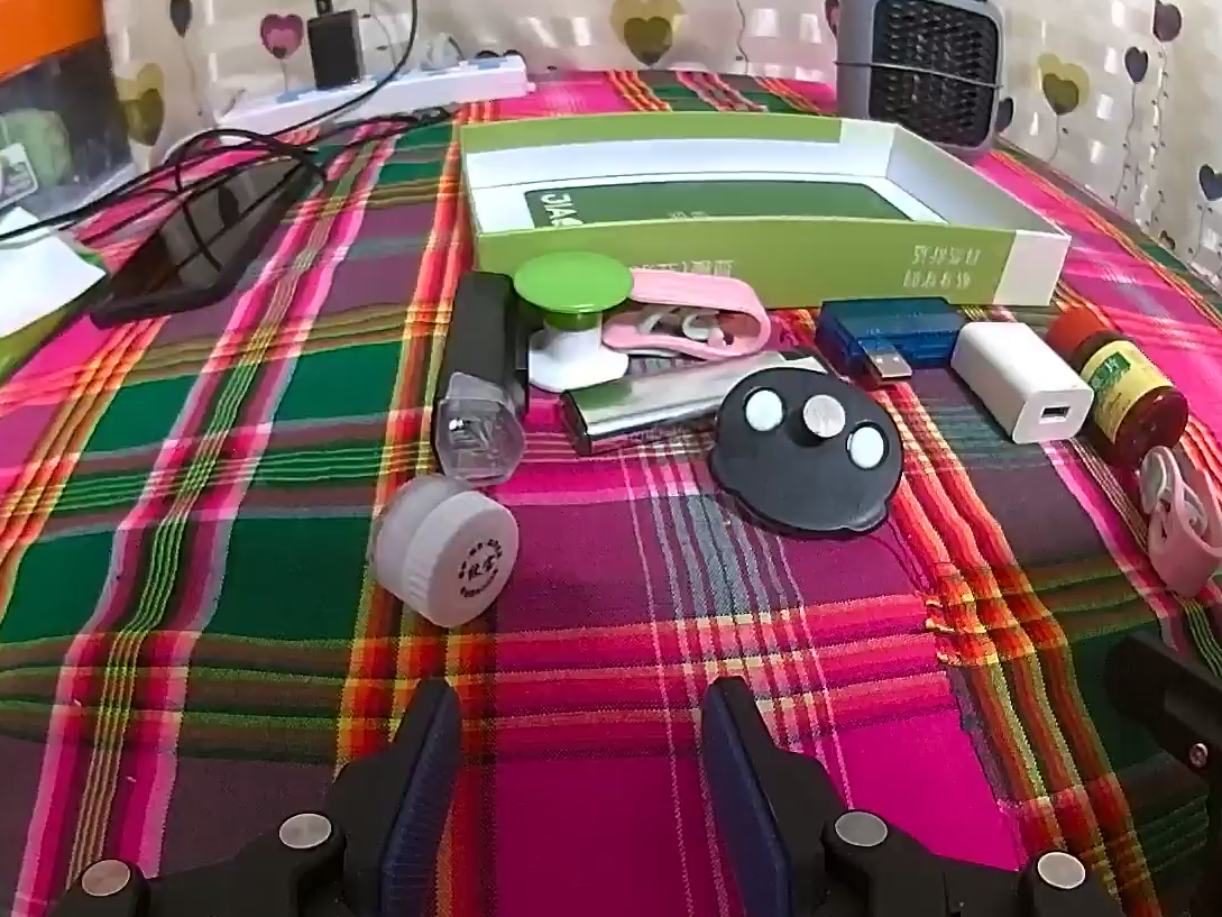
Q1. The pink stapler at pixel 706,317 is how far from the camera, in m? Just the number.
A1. 0.203

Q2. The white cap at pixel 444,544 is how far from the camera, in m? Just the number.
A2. 0.125

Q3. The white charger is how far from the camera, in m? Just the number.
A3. 0.168

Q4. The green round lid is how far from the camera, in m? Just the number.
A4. 0.183

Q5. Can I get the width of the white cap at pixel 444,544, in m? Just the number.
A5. 0.029

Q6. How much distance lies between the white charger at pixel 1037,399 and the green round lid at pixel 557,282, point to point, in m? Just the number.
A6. 0.144

